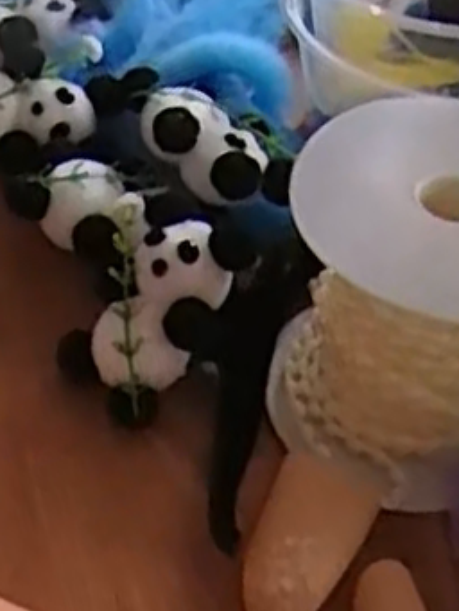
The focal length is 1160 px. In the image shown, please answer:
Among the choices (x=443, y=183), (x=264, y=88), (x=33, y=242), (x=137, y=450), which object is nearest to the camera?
(x=443, y=183)

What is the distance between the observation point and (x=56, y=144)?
38.5 centimetres

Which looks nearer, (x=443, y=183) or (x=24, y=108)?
(x=443, y=183)

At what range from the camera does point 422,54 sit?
400 mm

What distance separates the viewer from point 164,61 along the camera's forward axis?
1.315 feet

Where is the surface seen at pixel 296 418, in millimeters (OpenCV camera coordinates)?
(19, 33, 340)

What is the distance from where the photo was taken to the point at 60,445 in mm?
336

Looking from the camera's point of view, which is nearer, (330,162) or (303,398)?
(330,162)

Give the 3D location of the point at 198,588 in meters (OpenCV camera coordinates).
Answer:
(-0.009, 0.076, 0.314)

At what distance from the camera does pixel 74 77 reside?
401 millimetres

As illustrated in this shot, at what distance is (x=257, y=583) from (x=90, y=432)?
0.229ft

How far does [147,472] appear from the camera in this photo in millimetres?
330

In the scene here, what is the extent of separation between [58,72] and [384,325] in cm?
16.6

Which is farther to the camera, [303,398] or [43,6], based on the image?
[43,6]

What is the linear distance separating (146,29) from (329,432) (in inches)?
6.53

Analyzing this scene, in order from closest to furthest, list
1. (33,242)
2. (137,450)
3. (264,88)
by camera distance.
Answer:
(137,450) < (33,242) < (264,88)

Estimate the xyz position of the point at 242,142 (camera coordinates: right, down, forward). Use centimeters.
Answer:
(0.4, -5.1, 36.4)

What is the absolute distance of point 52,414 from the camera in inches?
13.40

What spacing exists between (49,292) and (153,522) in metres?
0.081

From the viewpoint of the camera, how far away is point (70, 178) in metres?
0.364

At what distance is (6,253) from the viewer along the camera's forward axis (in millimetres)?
368

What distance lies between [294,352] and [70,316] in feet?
0.223

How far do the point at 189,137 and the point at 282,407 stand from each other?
0.303 feet
